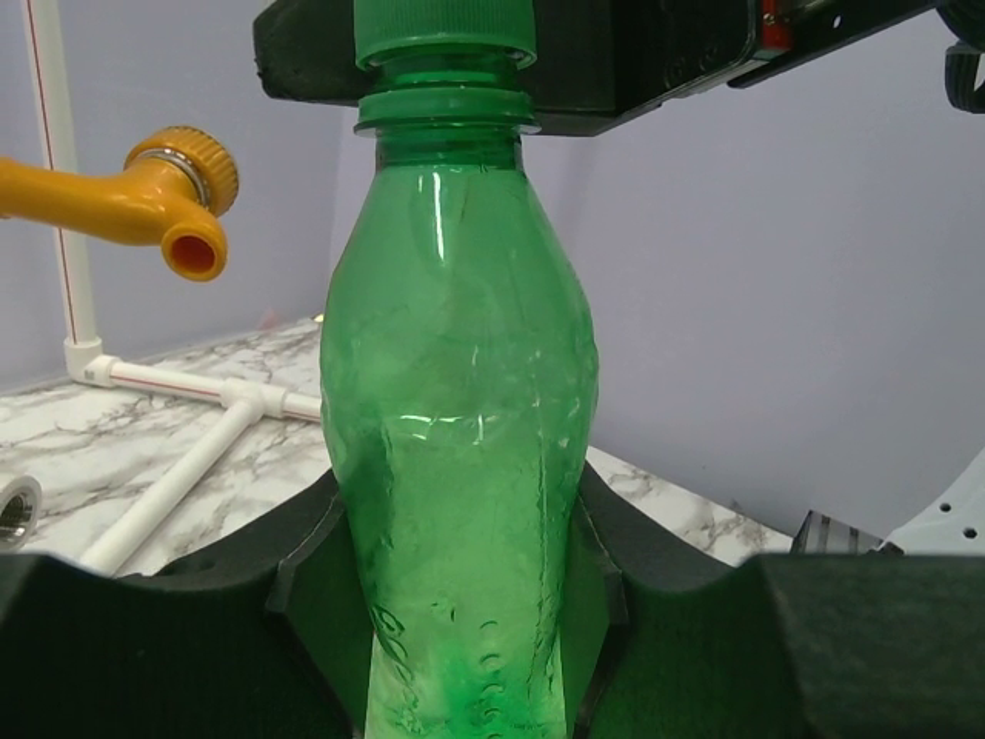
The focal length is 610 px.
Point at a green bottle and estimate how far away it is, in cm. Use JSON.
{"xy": [459, 361], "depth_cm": 9.4}
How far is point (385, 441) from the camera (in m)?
0.094
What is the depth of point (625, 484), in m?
0.672
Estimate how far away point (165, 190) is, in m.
0.214
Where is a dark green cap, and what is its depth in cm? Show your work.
Position in the image: (388, 23)
Endpoints: (356, 33), (534, 33)
Span in the image = 534 - 356 = 178 px
Actual span: about 2.8 cm
Depth = focal length * actual span / span in the image = 610 * 2.8 / 178 = 9.6 cm
